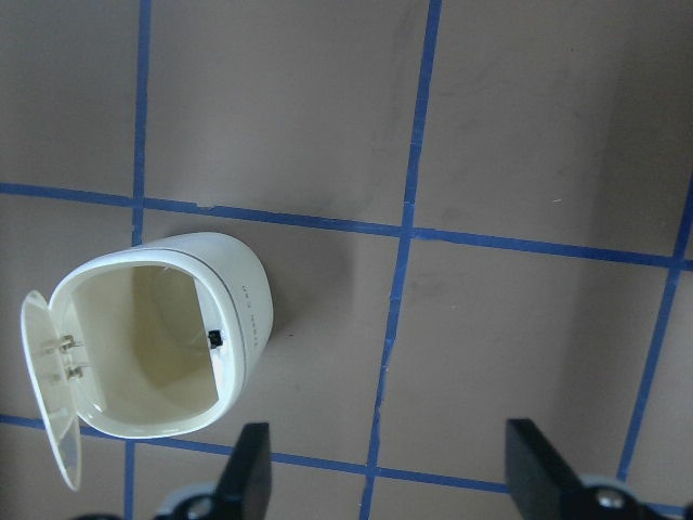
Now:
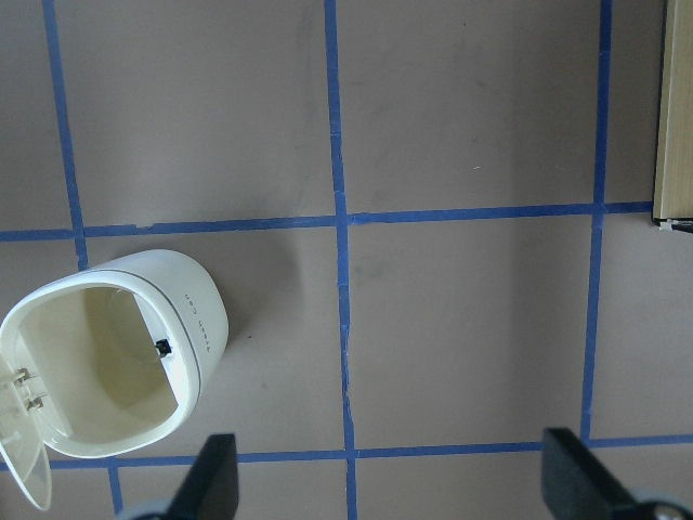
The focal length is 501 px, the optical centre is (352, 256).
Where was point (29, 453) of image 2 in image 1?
[62, 424]
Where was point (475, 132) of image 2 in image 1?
[562, 164]
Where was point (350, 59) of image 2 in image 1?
[445, 68]
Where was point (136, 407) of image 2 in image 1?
[170, 390]
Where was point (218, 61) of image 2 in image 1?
[308, 50]
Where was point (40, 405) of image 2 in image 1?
[80, 375]
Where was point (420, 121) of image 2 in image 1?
[506, 144]
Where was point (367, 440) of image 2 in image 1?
[391, 460]
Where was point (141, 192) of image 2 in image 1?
[207, 171]
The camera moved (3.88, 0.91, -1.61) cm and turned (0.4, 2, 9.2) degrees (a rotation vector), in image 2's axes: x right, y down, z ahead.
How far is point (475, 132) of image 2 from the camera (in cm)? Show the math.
In image 1: (562, 164)
Lens distortion: small
With the camera's turn undone = (562, 164) rotated by (-0.4, -2, -9.2) degrees = (525, 138)
Parallax in x = 525 − 475 = 50 px
Pixels from centre = 525 − 352 = 173 px
Depth = (focal length × move right − pixels from centre × move ahead) ÷ parallax = (501 × 3.88 − 173 × (-1.61)) ÷ 50 = (1943.88 − (-278.53)) ÷ 50 = 2222.41 ÷ 50 = 44.4 cm
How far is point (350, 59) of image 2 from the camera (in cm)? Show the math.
In image 1: (445, 68)
Lens distortion: small
With the camera's turn undone = (445, 68) rotated by (-0.4, -2, -9.2) degrees = (396, 62)
Parallax in x = 396 − 350 = 46 px
Pixels from centre = 396 − 352 = 44 px
Depth = (focal length × move right − pixels from centre × move ahead) ÷ parallax = (501 × 3.88 − 44 × (-1.61)) ÷ 46 = (1943.88 − (-70.84)) ÷ 46 = 2014.72 ÷ 46 = 43.8 cm
